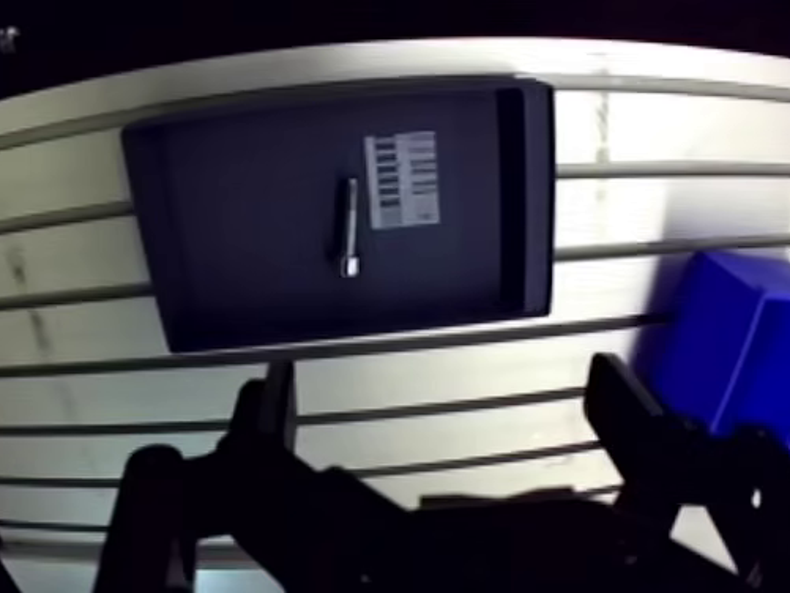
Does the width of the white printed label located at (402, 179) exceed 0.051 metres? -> No
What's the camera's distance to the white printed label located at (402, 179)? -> About 30.7 centimetres
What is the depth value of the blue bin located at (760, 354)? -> About 36.0 centimetres
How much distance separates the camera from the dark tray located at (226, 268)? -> About 32.7 centimetres
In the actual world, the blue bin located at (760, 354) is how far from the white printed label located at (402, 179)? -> About 29.7 centimetres
